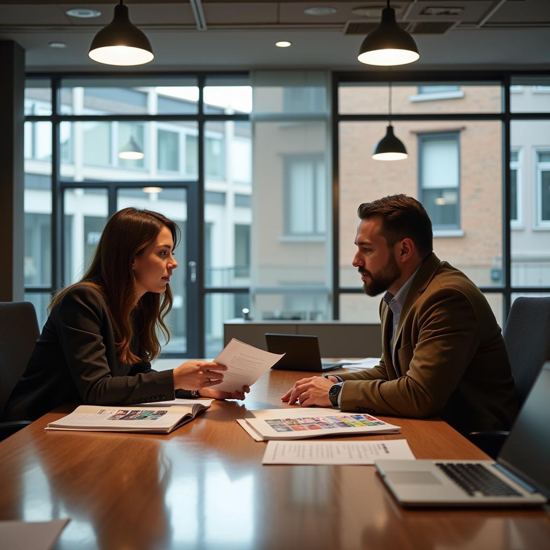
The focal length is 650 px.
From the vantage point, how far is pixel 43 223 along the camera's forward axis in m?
6.67

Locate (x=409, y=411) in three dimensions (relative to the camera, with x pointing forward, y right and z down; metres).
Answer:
(1.76, 0.36, 0.37)

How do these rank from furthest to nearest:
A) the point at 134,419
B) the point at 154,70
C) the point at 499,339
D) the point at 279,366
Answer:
1. the point at 154,70
2. the point at 279,366
3. the point at 499,339
4. the point at 134,419

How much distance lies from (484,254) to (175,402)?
17.9ft

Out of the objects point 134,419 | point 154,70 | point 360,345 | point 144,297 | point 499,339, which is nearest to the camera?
point 134,419

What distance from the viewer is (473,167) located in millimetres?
6914

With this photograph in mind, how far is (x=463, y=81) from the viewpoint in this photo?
21.6 feet

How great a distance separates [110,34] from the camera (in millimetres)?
2703

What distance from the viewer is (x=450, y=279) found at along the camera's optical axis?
1.99m

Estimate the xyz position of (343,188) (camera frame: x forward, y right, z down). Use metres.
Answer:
(7.19, 0.76, -0.95)

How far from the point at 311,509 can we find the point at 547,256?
6234 mm

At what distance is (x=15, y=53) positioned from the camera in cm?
566

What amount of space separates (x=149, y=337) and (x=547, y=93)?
5.70 metres

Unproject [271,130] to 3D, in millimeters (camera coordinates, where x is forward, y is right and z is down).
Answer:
(6414, -34, -1424)

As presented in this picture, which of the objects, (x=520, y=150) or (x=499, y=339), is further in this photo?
(x=520, y=150)

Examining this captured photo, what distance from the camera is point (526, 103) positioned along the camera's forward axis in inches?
262

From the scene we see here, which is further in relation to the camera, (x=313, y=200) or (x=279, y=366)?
(x=313, y=200)

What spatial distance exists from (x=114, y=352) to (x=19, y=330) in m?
0.64

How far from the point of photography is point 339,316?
6.54 meters

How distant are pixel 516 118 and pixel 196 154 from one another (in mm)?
3271

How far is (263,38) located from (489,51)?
210 cm

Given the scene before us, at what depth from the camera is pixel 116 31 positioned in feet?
8.87

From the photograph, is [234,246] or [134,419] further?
[234,246]
